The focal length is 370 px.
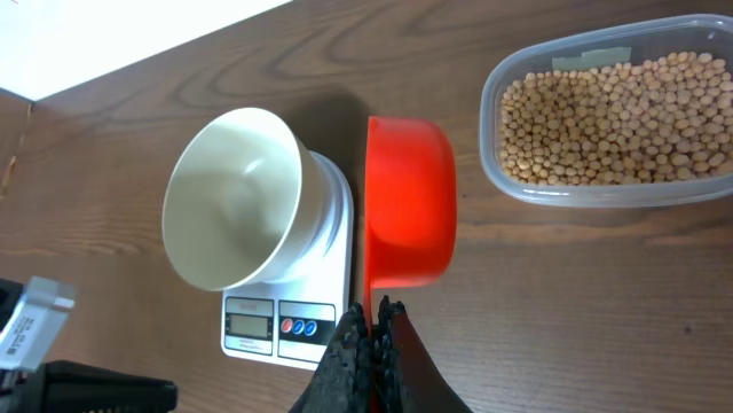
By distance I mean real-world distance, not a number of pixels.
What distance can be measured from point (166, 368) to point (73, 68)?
614 millimetres

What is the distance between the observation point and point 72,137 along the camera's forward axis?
71.3 centimetres

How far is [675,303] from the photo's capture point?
25.4 centimetres

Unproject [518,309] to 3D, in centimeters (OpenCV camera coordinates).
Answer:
(12.4, 8.4, 29.6)

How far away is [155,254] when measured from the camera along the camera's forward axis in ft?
1.686

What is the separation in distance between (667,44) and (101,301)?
0.703 meters

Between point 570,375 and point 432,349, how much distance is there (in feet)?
0.343

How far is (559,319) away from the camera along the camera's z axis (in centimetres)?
28.2

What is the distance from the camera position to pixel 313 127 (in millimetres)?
440

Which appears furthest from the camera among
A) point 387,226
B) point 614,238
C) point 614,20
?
point 614,20

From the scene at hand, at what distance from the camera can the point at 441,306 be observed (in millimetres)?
323

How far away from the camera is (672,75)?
0.244m

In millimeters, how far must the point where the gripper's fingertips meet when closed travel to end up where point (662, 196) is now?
216

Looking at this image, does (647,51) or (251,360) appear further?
(251,360)

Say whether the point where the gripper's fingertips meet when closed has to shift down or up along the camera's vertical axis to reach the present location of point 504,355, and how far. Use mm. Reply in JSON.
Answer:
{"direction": "down", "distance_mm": 84}

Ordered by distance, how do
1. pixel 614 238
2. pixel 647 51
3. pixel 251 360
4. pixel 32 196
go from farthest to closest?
pixel 32 196 → pixel 251 360 → pixel 614 238 → pixel 647 51

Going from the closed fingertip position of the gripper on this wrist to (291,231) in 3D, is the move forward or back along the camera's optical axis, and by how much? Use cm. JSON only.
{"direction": "forward", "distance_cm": 19.6}

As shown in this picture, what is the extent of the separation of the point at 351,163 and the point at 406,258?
0.314 metres

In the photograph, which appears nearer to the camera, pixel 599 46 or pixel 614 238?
pixel 599 46

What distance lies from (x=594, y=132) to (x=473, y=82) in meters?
0.137

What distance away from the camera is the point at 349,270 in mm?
361

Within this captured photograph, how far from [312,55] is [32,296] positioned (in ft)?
1.240

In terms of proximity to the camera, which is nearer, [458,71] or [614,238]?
[614,238]

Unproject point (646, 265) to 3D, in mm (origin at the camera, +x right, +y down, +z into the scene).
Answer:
(205, 44, 266)

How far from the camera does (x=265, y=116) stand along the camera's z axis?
33.5 centimetres

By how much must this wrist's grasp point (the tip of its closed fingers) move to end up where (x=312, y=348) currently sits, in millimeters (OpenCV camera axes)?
(-48, 101, 258)

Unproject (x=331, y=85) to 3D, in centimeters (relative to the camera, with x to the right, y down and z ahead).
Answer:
(-3.7, -14.2, 44.3)
